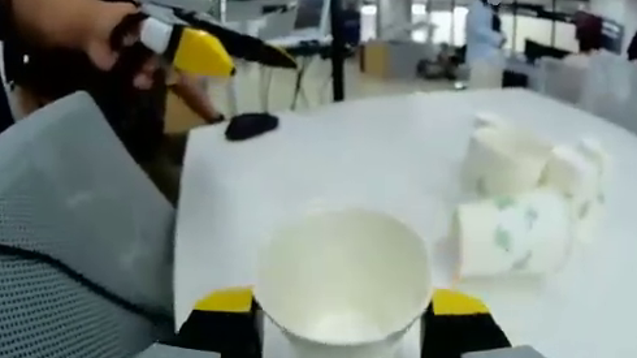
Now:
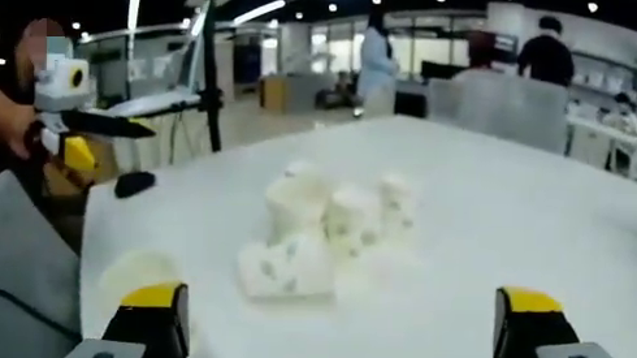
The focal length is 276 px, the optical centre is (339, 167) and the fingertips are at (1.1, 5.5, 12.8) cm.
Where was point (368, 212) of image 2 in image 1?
[587, 177]
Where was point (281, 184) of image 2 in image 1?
[485, 132]
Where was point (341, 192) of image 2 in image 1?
[558, 149]
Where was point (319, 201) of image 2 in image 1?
[534, 158]
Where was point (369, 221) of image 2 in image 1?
[589, 188]
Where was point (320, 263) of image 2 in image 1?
[563, 232]
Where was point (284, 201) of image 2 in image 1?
[505, 151]
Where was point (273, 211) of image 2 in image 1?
[485, 165]
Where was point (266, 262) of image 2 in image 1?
[502, 228]
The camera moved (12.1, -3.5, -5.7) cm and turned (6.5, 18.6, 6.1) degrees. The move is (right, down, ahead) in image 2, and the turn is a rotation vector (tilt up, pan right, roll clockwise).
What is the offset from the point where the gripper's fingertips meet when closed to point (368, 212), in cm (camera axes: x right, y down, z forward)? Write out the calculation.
Same point in image 1: (587, 177)
Lens distortion: too large to triangulate
Depth ≈ 27.5 cm
Right of the camera = (x − centre x) × depth ÷ focal length = (368 − 339) × 27.5 ÷ 276 = 2.9 cm
Down from the camera = (y − centre y) × depth ÷ focal length = (212 − 167) × 27.5 ÷ 276 = 4.5 cm
Offset = (right, down, depth) − fingertips = (2.9, 4.5, 27.5) − (1.1, 5.5, 12.8) = (1.8, -1.0, 14.7) cm
Between the fingers? no
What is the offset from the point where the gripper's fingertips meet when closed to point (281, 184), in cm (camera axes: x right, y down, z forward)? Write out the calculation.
Same point in image 1: (485, 132)
Lens distortion: too large to triangulate
Depth ≈ 31.5 cm
Right of the camera = (x − centre x) × depth ÷ focal length = (281 − 339) × 31.5 ÷ 276 = -6.6 cm
Down from the camera = (y − centre y) × depth ÷ focal length = (184 − 167) × 31.5 ÷ 276 = 1.9 cm
Offset = (right, down, depth) − fingertips = (-6.6, 1.9, 31.5) − (1.1, 5.5, 12.8) = (-7.7, -3.6, 18.7) cm
Between the fingers? no
